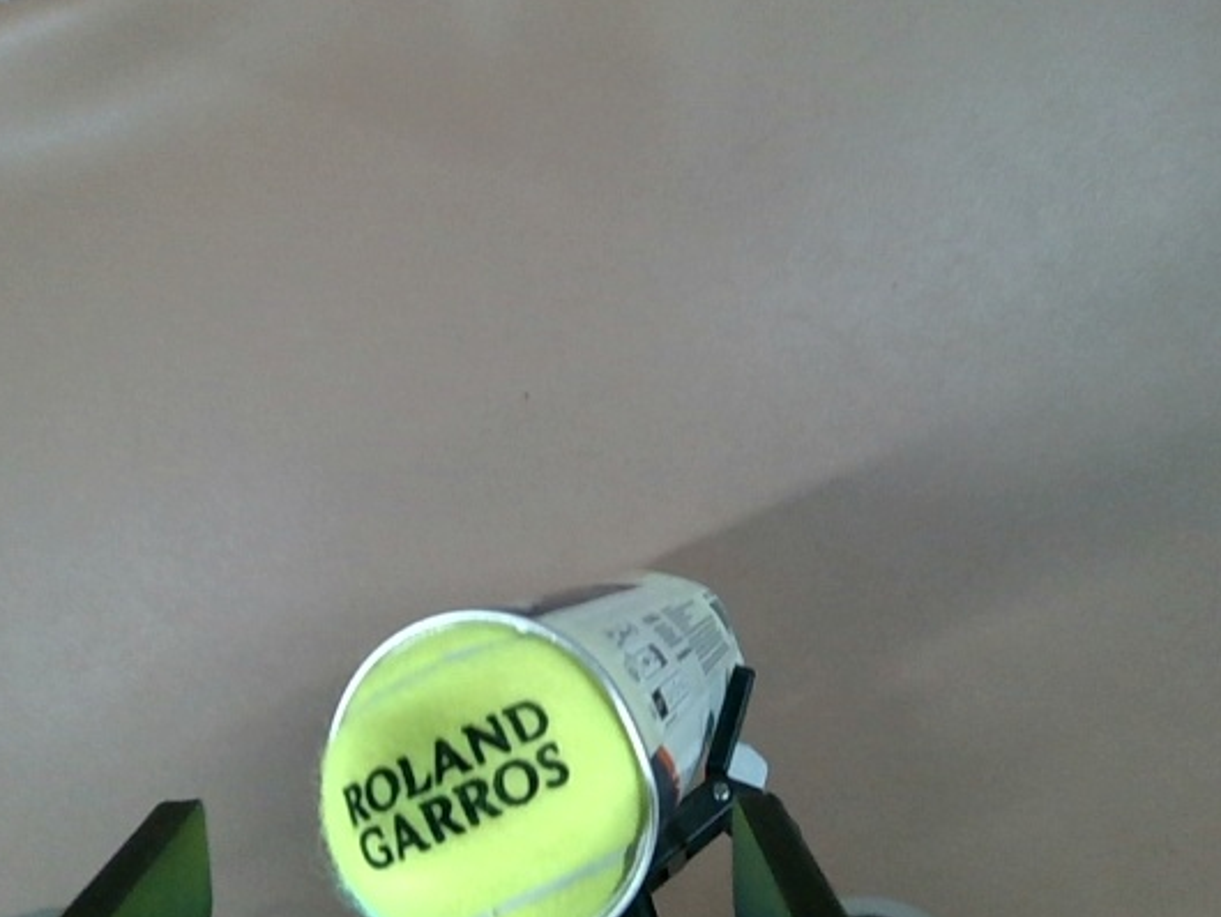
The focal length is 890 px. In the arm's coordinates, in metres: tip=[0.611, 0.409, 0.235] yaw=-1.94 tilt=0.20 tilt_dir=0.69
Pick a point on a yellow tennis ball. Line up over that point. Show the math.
Yellow tennis ball: at (484, 791)
Where the gripper would land: (471, 812)
Offset right in the picture ~ 0.004 m
Offset up in the picture ~ 0.007 m
Picture right, in the arm's axes = (cos(yaw), sin(yaw)) = (cos(-1.94), sin(-1.94)) = (-0.361, -0.933)
Picture up, in the arm's axes = (-sin(yaw), cos(yaw)) = (0.933, -0.361)
Move = offset right * picture right + offset up * picture up = 0.004 * (-0.361, -0.933) + 0.007 * (0.933, -0.361) = (0.005, -0.006) m
Target = tip + move = (0.611, 0.409) + (0.005, -0.006) = (0.616, 0.403) m
Length of the move = sqrt(0.005**2 + (-0.006)**2) = 0.008 m
Lined up before moving (within 0.02 m)? 0.008 < 0.02, so yes
